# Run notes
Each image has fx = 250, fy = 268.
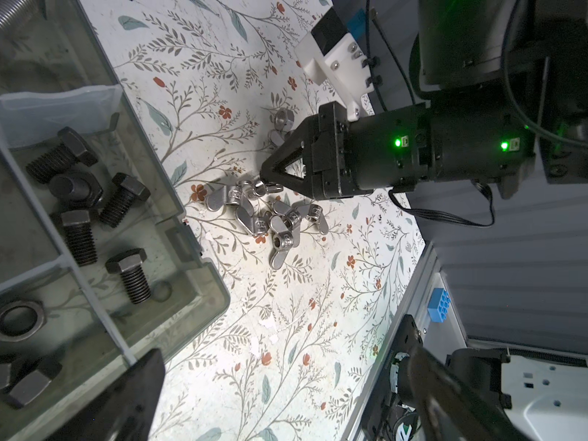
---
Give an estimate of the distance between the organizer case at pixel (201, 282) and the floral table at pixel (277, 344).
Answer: 113 millimetres
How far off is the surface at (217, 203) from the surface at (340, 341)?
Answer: 232 millimetres
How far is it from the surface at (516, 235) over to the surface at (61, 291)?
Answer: 663 millimetres
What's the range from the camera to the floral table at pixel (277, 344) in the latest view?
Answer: 258 millimetres
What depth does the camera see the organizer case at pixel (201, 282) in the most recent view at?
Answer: 196 millimetres
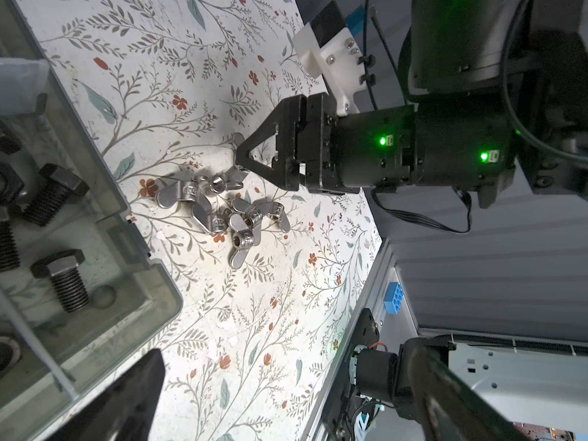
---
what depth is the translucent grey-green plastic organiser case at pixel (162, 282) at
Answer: 163 millimetres
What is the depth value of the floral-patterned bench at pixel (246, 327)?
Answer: 261 millimetres
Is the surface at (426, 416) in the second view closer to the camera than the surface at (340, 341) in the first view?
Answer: Yes
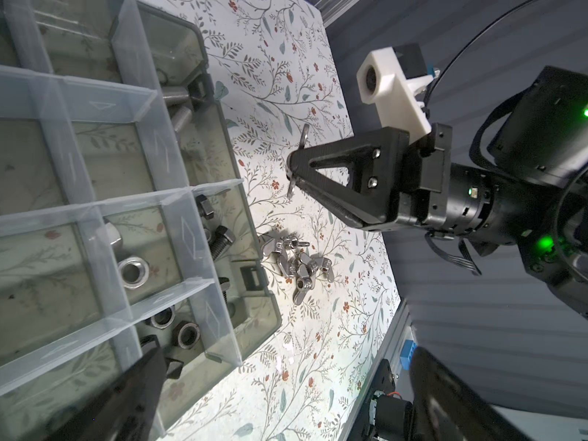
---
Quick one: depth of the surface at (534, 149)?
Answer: 177 millimetres
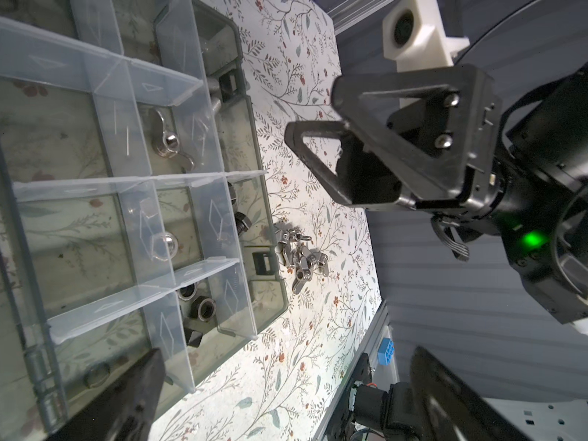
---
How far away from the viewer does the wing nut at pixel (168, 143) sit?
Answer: 226 millimetres
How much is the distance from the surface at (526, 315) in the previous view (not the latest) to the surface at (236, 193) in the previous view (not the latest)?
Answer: 673 millimetres
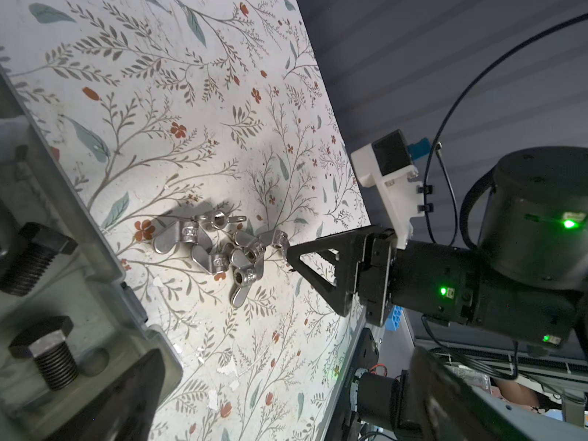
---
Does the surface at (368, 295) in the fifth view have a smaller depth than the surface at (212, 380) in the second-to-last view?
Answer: Yes
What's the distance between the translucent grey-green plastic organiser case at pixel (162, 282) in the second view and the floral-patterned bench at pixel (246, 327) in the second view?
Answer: 125 millimetres
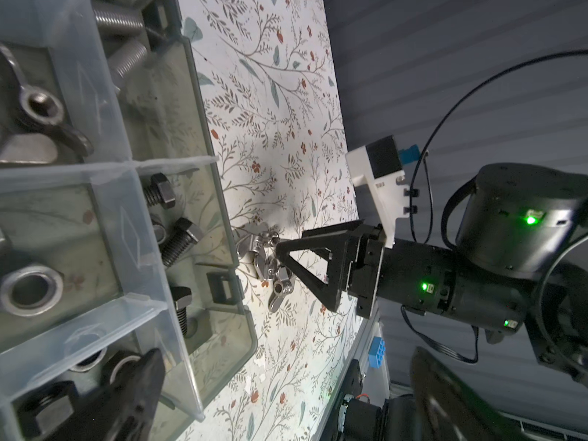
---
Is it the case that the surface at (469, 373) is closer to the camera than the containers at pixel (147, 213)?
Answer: No
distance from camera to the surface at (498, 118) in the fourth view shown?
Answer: 153 millimetres
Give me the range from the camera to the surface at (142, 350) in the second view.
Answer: 184 millimetres
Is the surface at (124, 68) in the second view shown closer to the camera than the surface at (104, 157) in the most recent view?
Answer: No
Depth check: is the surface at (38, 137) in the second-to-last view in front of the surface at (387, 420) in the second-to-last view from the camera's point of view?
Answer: Yes
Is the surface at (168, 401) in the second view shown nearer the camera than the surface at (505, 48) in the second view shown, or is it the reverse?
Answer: The surface at (505, 48) in the second view shown
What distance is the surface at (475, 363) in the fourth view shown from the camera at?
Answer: 656 millimetres
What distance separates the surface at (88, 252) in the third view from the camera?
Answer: 178 millimetres
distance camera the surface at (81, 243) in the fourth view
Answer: 174 millimetres
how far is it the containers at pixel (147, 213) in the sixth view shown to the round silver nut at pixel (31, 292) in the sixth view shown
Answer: 72 millimetres
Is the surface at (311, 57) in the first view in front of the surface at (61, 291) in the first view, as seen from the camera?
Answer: No
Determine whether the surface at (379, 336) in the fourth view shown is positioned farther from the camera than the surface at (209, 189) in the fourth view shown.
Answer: Yes
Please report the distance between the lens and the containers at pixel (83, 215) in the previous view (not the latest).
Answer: 120 millimetres
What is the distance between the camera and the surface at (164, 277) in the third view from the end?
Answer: 173 millimetres
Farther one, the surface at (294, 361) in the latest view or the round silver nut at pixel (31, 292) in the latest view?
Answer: The surface at (294, 361) in the latest view
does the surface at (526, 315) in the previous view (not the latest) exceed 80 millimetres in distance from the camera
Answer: Yes
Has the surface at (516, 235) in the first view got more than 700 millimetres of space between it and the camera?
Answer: No
